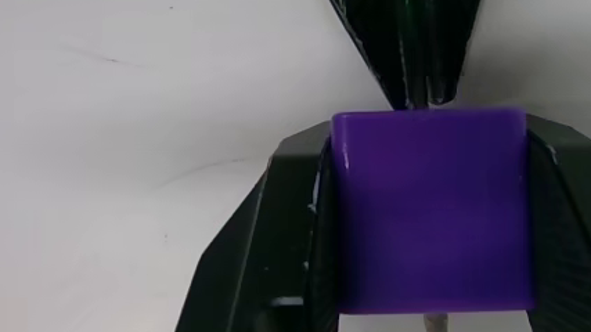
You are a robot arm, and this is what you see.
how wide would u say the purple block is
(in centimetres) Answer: 2.6 cm
